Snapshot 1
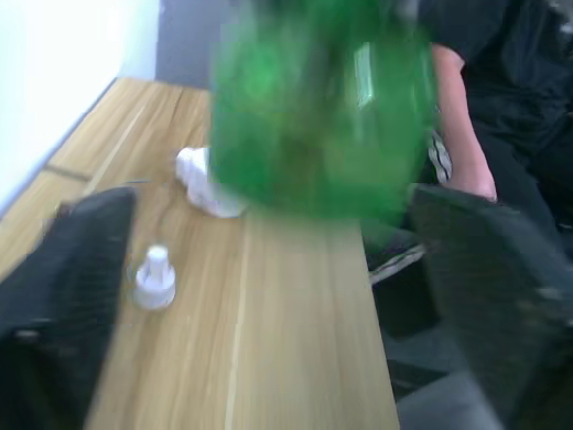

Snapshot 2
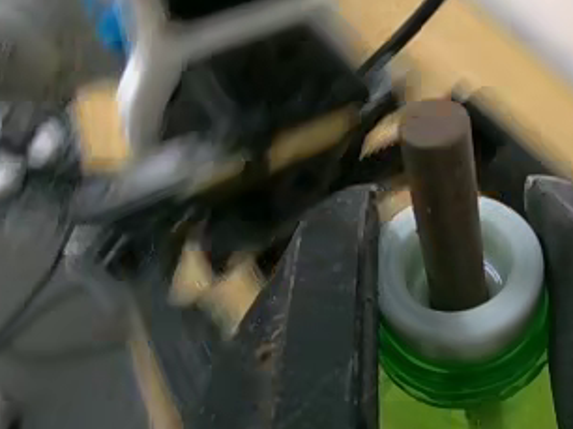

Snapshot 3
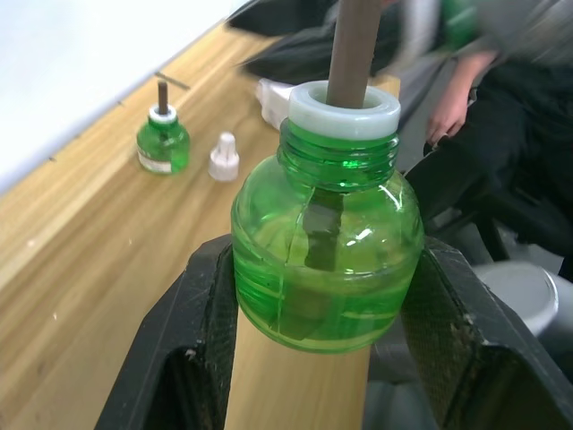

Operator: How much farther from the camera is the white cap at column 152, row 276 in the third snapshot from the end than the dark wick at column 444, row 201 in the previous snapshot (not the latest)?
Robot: 20.4 cm
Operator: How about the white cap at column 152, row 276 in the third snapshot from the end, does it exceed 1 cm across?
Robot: yes
